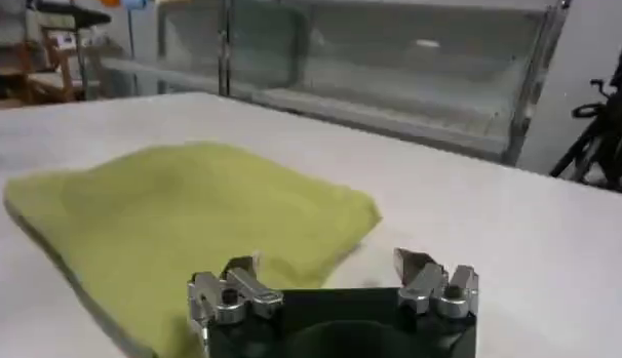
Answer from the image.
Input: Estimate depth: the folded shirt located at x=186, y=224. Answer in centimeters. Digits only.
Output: 27.6
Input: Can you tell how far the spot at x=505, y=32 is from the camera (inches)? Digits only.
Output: 45.2
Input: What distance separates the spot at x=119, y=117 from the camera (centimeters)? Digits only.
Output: 59.4
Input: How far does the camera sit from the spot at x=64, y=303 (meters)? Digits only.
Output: 0.201
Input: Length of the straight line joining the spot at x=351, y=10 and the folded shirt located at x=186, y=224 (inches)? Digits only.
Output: 54.1
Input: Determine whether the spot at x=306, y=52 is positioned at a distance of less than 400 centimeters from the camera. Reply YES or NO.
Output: YES
